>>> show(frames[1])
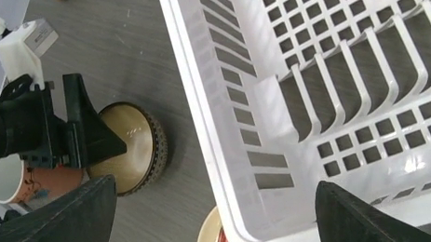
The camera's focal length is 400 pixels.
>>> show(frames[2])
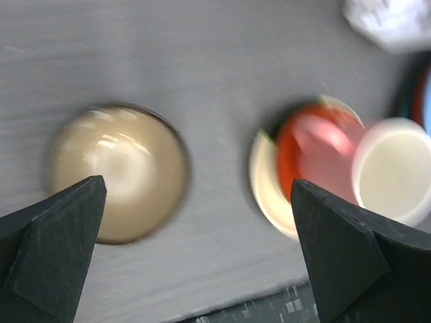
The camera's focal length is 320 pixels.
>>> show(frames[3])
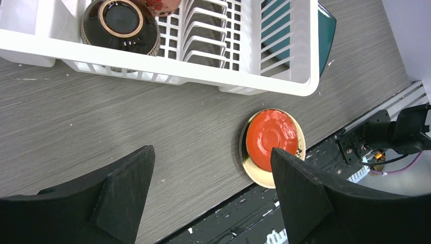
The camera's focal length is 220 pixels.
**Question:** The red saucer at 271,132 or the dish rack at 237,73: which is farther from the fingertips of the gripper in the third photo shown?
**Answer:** the red saucer

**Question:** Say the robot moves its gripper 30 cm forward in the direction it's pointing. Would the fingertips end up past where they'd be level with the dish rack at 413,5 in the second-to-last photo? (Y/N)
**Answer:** Y

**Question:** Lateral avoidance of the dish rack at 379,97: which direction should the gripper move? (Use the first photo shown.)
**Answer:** left

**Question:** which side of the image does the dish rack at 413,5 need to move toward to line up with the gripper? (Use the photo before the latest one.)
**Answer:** left

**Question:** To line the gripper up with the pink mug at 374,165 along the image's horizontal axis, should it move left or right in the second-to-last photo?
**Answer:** right

